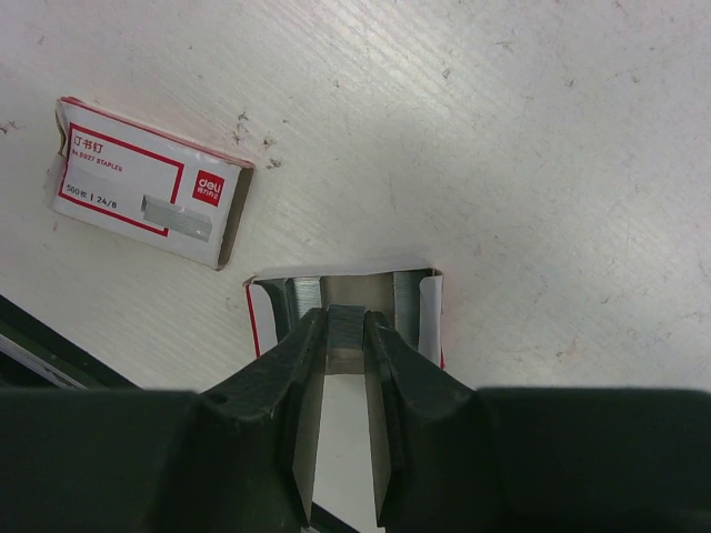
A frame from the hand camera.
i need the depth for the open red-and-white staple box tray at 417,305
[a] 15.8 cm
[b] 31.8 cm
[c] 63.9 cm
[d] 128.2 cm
a
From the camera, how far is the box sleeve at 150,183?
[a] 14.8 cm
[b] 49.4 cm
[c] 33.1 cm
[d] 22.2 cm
a
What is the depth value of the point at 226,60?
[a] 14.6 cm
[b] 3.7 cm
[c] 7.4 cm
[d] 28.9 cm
a
